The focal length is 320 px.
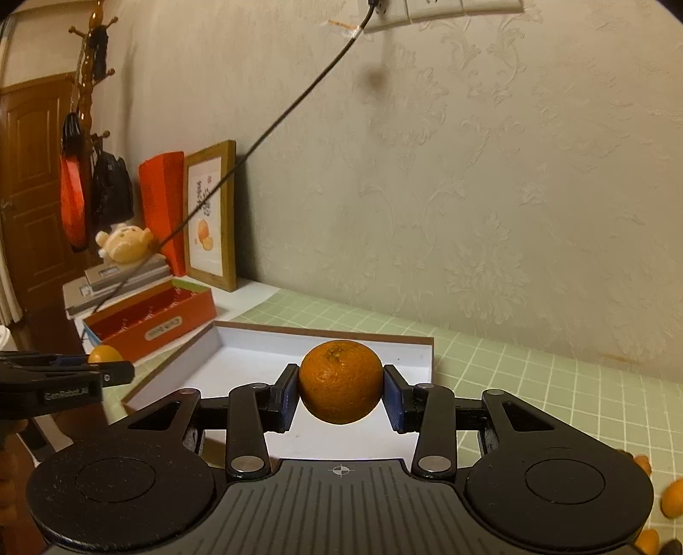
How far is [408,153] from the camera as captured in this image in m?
0.435

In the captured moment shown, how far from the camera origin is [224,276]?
2.276 feet

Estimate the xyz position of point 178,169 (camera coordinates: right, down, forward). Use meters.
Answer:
(-0.461, -0.344, 0.752)

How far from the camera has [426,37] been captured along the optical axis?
1.110 ft

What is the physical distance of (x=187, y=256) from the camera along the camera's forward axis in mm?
812

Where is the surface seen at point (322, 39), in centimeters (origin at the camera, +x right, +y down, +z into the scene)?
(-3.7, -44.5, 42.9)

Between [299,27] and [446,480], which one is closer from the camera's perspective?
[446,480]

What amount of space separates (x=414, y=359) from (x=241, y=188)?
550 millimetres

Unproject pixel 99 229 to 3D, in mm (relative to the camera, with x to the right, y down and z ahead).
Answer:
(-974, -253, 975)

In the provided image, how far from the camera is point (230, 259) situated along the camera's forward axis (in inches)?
26.67

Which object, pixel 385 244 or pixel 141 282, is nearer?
pixel 385 244

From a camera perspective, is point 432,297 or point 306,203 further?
point 306,203

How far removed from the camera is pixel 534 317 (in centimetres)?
40.3

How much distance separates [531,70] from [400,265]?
368 millimetres

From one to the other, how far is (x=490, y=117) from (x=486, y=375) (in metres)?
0.335

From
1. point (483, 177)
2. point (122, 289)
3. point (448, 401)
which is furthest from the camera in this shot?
point (122, 289)

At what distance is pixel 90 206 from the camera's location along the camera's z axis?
0.937 m

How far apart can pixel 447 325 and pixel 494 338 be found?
0.082m

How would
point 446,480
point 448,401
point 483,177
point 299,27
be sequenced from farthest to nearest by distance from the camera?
point 299,27 → point 483,177 → point 448,401 → point 446,480

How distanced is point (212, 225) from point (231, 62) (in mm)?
405

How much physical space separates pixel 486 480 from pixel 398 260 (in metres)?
0.476

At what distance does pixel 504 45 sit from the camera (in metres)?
0.284

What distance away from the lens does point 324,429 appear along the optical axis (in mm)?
308
